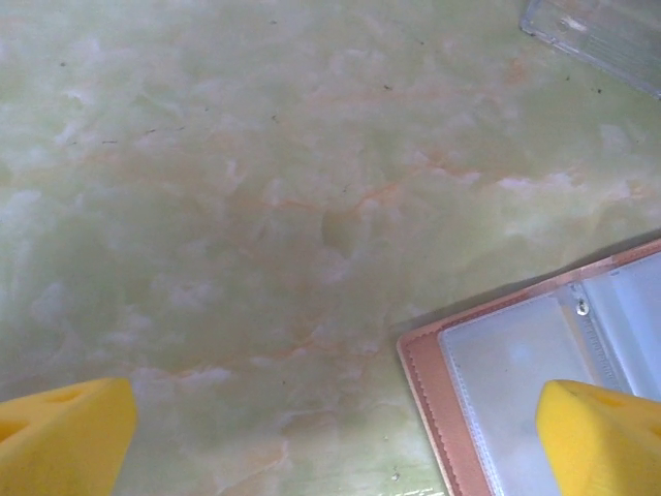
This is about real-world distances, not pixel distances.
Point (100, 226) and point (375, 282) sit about 11.0 centimetres from each other.
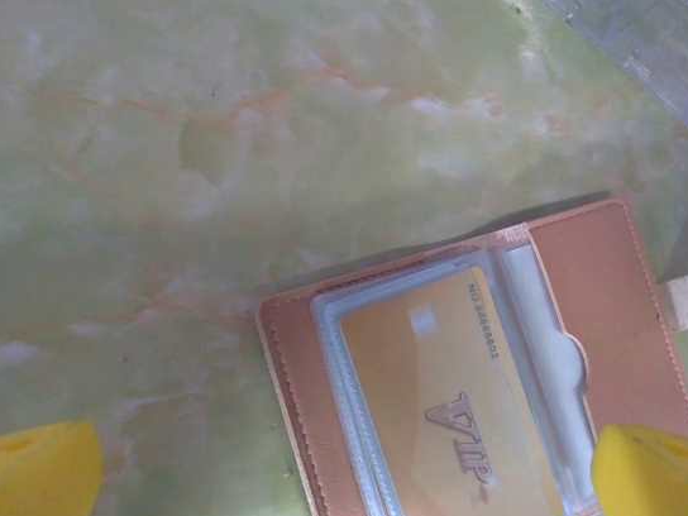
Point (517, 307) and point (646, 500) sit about 9.7 centimetres from each other.
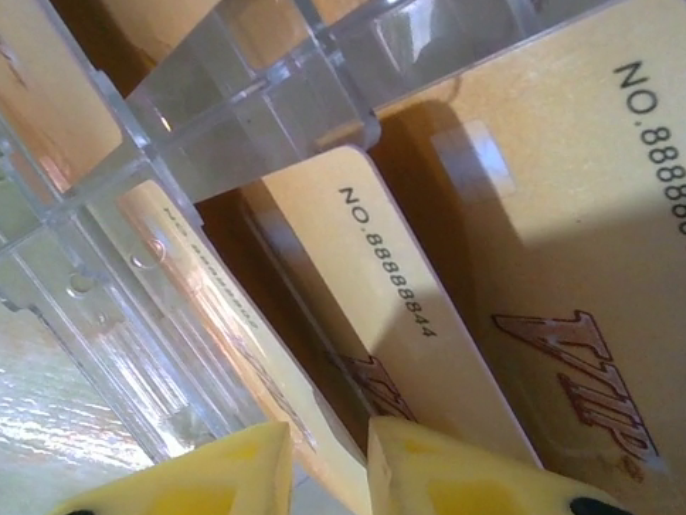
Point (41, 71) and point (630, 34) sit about 8.3 centimetres from each other.
